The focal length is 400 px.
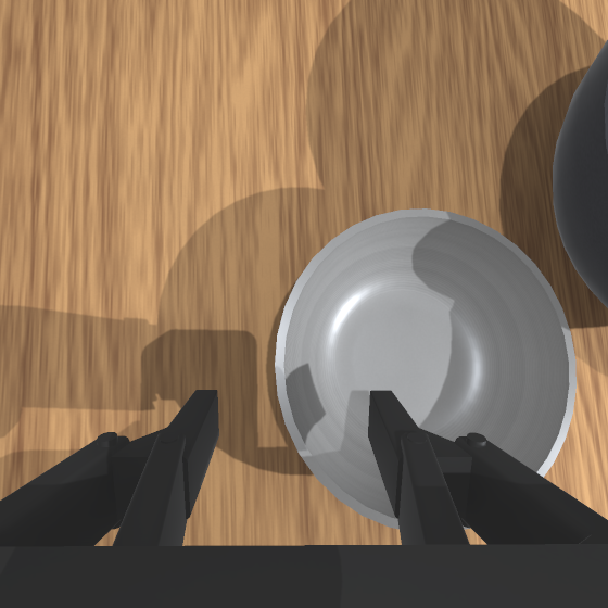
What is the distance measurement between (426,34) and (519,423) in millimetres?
181

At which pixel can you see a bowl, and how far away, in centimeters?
[422,343], 16.5 centimeters

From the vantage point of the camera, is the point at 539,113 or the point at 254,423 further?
the point at 539,113

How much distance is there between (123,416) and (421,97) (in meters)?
0.188

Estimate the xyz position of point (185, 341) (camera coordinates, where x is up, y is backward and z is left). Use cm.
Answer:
(-1.4, -15.4, 4.6)

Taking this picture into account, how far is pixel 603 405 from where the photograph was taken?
0.587 ft

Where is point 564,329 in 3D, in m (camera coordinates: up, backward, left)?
(-0.009, -0.148, -0.097)

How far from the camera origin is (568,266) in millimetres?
186

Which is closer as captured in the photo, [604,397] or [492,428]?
[492,428]

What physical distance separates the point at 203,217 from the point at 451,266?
103 millimetres

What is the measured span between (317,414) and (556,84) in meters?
0.200

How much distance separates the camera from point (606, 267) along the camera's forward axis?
135 millimetres

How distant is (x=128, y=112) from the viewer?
0.534 ft

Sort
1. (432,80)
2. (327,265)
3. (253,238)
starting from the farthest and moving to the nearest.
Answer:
(432,80)
(253,238)
(327,265)

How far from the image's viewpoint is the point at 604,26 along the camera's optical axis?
209mm

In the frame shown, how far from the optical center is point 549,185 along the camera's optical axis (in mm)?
190

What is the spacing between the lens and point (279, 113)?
0.173 metres

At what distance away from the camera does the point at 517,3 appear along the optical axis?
0.202 meters
